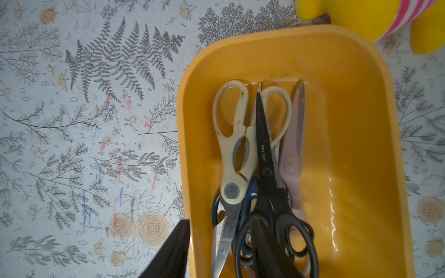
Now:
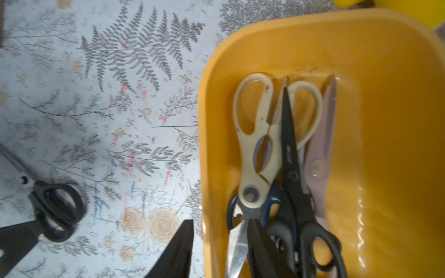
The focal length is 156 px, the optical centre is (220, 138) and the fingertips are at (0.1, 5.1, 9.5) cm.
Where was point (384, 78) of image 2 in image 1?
[341, 82]
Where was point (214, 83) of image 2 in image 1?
[192, 91]
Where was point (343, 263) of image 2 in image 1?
[314, 248]
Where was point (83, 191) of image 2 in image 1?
[71, 200]
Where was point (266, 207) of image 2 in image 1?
[247, 202]
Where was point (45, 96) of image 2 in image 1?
[30, 109]
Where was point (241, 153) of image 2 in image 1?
[222, 154]
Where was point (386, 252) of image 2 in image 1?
[355, 237]
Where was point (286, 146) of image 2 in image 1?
[260, 145]
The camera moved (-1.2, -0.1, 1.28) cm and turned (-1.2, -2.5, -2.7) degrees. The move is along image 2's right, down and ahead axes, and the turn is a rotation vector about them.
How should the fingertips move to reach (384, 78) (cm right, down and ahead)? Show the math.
Match in image 1: (341, 82)
Lens distortion: small
With the camera's turn undone = (341, 82) rotated by (1.2, 2.5, 2.7) degrees = (356, 82)
Parallax in x = 356 - 384 = -28 px
Pixels from centre = 356 - 220 = 136 px
Depth = (focal length · move right - pixels from centre · move ahead) / parallax = (156 · (-1.2) - 136 · 1.28) / (-28) = (-187.2 - 174.08) / (-28) = -361.28 / (-28) = 12.9 cm
Right of the camera ≈ 13.6 cm
Down from the camera ≈ -4.7 cm
Offset = (right, down, depth) - fingertips = (13.6, -4.7, 12.9) - (0.1, 5.1, 9.5) = (13.5, -9.8, 3.4) cm
Between the fingers? no
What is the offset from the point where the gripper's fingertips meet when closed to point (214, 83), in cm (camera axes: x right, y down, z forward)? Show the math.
Match in image 1: (192, 91)
Lens distortion: small
With the camera's turn undone = (192, 91) rotated by (1.2, 2.5, 2.7) degrees = (201, 87)
Parallax in x = 201 - 214 = -13 px
Pixels from centre = 201 - 220 = -19 px
Depth = (focal length · move right - pixels from centre · move ahead) / parallax = (156 · (-1.2) - (-19) · 1.28) / (-13) = (-187.2 - (-24.32)) / (-13) = -162.88 / (-13) = 12.5 cm
Right of the camera ≈ -0.5 cm
Down from the camera ≈ -4.1 cm
Offset = (right, down, depth) - fingertips = (-0.5, -4.1, 12.5) - (0.1, 5.1, 9.5) = (-0.6, -9.2, 3.0) cm
Between the fingers? no
